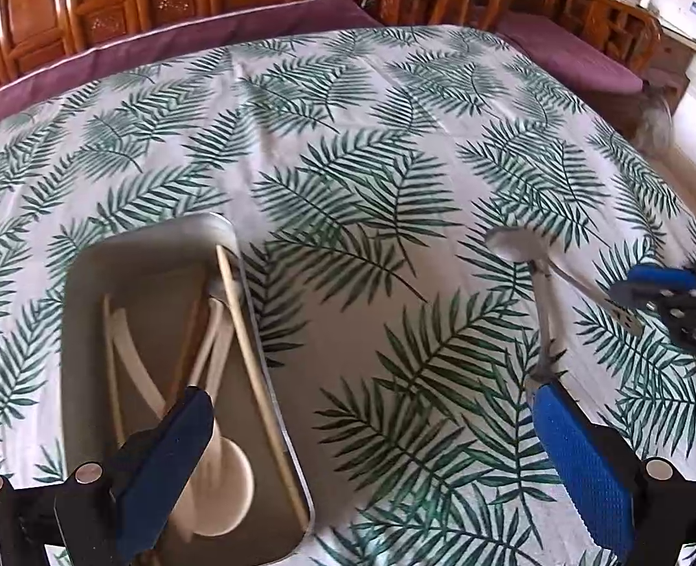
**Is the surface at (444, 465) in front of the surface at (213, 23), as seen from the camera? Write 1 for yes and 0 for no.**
1

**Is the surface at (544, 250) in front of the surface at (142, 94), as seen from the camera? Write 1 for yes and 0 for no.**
1

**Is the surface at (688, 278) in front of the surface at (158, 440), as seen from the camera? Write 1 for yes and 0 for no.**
0

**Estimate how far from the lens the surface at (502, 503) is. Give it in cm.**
around 20.1 centimetres

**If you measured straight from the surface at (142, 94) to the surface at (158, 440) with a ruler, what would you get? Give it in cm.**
around 51.5 centimetres

